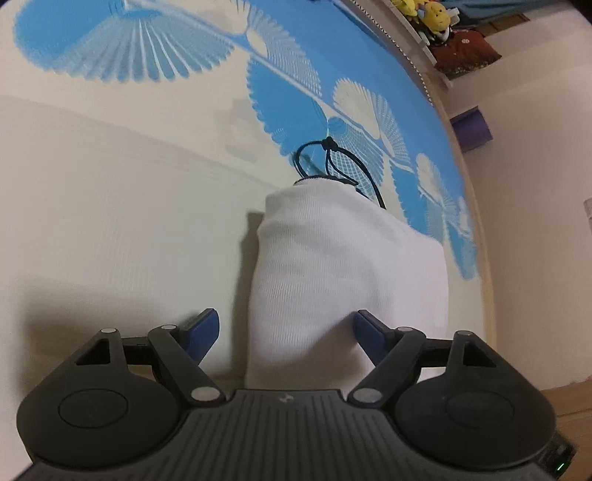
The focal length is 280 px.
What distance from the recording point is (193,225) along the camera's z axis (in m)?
0.187

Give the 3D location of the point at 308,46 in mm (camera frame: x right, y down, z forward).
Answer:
(34, -348, 380)

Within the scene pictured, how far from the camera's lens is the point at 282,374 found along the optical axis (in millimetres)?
151

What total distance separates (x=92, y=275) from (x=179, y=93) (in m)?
0.168

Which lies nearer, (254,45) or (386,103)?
(254,45)

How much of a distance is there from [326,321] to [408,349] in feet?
0.251

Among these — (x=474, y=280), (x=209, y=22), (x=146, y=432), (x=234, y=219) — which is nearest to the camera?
(x=146, y=432)

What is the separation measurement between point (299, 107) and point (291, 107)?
1.5 centimetres

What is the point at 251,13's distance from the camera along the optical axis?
302 millimetres

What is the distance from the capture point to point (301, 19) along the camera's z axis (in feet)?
1.329

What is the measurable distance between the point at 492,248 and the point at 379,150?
1083 millimetres

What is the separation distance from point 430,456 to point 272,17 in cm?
52.3

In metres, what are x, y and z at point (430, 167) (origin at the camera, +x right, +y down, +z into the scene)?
(0.378, -0.219, 0.648)

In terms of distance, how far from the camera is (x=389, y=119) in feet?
1.710

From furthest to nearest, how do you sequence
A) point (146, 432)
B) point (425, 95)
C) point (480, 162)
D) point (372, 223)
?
point (480, 162) > point (425, 95) > point (372, 223) > point (146, 432)

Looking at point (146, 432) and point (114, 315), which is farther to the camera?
point (114, 315)

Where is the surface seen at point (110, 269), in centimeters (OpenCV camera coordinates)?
(-10.7, 1.2, 14.1)

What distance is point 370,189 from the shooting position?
0.374m

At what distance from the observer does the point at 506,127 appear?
1.056m

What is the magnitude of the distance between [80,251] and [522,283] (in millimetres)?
1476

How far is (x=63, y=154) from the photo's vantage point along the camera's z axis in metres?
0.127

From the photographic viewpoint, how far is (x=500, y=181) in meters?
1.090

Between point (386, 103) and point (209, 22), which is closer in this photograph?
point (209, 22)
